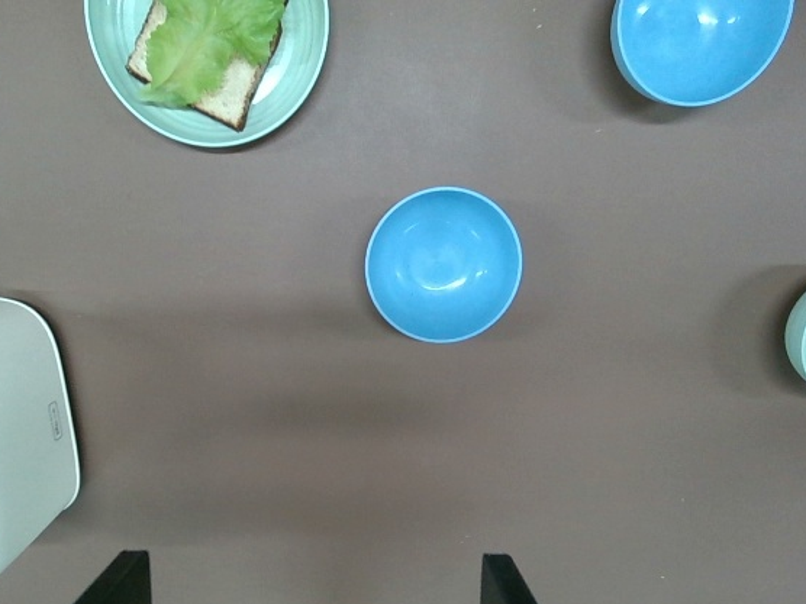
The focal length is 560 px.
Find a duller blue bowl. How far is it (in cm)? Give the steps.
Location: (444, 257)
Endpoints: (366, 265), (521, 265)
Size in pixels = 521 − 366 = 155 px
True size ≈ 13.4 cm
Distance from the camera = focal length × true size / size in pixels = 560 × 13.4 / 155 = 48.4 cm
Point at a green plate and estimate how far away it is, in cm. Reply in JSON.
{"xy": [186, 126], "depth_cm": 48.7}
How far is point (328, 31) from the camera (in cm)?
45.8
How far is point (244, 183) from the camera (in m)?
0.513
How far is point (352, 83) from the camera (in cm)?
49.0
